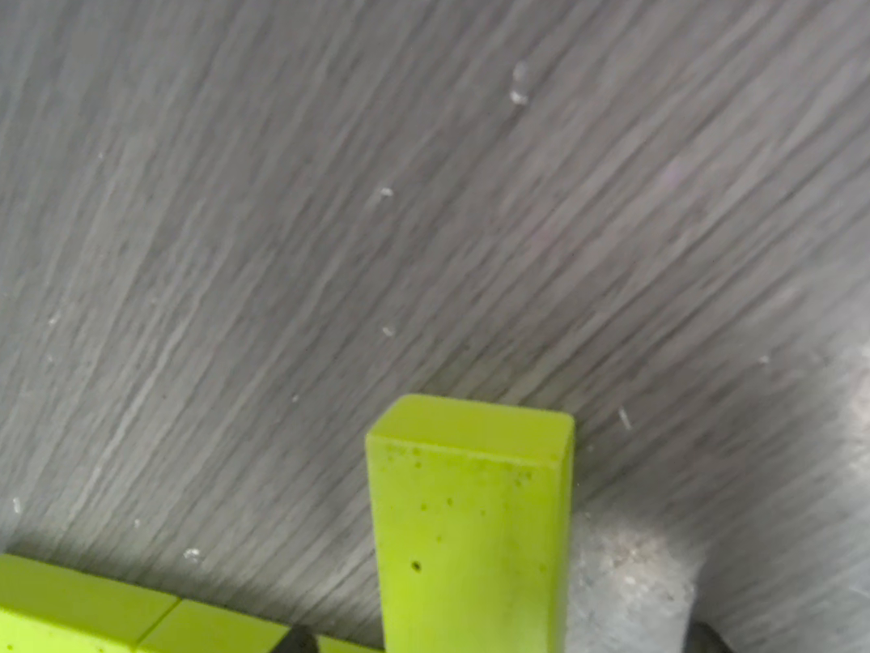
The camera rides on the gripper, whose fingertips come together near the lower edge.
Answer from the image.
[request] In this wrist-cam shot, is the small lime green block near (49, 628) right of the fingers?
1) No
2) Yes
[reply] 1
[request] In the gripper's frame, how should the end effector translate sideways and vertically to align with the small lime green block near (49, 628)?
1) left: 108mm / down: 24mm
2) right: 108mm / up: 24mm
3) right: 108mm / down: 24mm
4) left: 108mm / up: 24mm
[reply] 1
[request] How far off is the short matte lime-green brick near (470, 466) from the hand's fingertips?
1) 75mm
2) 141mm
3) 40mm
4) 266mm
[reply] 3
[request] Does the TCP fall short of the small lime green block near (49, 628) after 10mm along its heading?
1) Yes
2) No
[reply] 1
